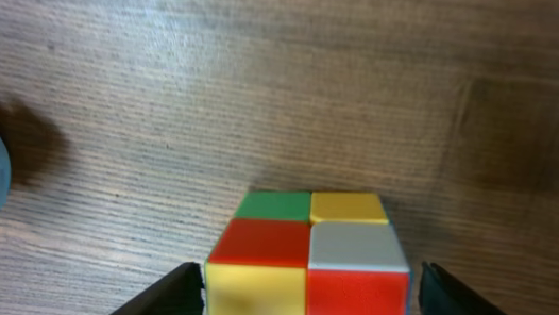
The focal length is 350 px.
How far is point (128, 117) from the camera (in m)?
0.13
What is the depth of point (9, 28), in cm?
12.0
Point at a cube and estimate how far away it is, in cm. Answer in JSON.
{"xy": [358, 267], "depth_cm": 8.1}
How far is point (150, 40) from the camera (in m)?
0.12
